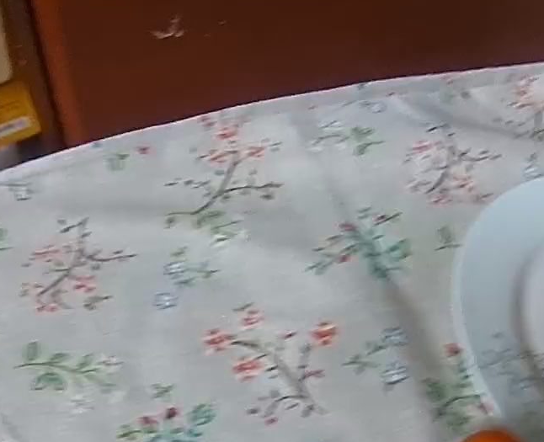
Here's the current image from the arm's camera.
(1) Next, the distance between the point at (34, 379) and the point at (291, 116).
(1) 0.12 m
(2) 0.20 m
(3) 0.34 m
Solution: (2) 0.20 m
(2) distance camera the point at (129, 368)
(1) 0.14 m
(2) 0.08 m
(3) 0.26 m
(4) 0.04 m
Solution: (3) 0.26 m
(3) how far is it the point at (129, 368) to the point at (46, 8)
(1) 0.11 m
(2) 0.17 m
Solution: (2) 0.17 m
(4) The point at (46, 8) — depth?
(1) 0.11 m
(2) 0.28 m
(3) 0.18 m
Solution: (2) 0.28 m
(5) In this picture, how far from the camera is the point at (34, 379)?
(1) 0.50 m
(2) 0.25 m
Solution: (2) 0.25 m
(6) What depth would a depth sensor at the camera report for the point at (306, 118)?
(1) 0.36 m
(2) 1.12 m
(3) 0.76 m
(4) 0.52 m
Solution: (1) 0.36 m
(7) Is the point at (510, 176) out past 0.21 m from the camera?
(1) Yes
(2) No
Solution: (1) Yes
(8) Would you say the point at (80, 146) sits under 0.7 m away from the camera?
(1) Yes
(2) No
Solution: (1) Yes
